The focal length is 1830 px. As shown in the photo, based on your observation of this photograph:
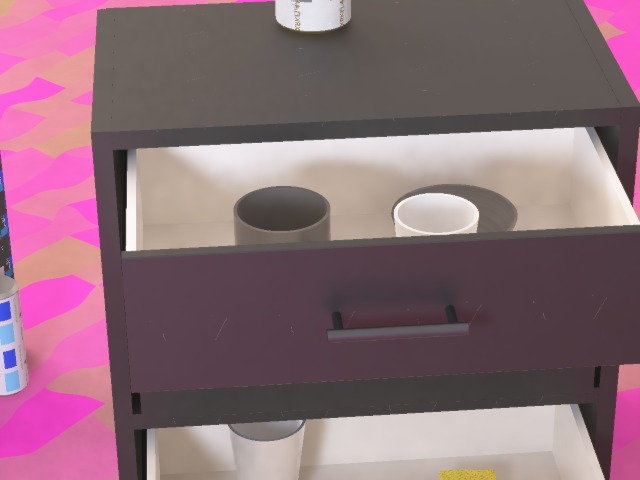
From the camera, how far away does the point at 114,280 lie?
1.664 meters

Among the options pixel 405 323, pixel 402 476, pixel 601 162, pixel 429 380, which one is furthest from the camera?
pixel 402 476

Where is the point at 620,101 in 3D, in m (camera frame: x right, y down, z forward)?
(0.268, -0.124, 1.630)

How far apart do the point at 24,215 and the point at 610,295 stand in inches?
44.32

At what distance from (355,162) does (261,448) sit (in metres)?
0.298

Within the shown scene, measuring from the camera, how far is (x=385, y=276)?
1.470 meters

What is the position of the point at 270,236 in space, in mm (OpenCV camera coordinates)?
(-42, -3, 1549)

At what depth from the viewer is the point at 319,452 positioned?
1903 millimetres

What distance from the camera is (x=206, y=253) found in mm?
1446

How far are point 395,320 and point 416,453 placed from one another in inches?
17.84

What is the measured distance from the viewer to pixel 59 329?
2.183m

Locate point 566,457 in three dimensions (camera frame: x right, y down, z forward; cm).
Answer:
(25.0, 22.1, 185.3)

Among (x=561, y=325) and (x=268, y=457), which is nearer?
(x=561, y=325)

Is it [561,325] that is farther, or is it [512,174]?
[512,174]

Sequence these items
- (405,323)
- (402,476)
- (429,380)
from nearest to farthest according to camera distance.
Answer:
(405,323)
(429,380)
(402,476)

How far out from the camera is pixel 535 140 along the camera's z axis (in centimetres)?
173.6

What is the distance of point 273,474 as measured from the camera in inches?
71.30

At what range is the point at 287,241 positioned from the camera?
5.086 ft

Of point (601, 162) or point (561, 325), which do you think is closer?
point (561, 325)

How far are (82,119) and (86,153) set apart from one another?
111 millimetres

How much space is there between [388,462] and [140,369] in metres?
0.490

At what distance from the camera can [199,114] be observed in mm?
1618

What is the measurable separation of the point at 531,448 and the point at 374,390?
0.266 m
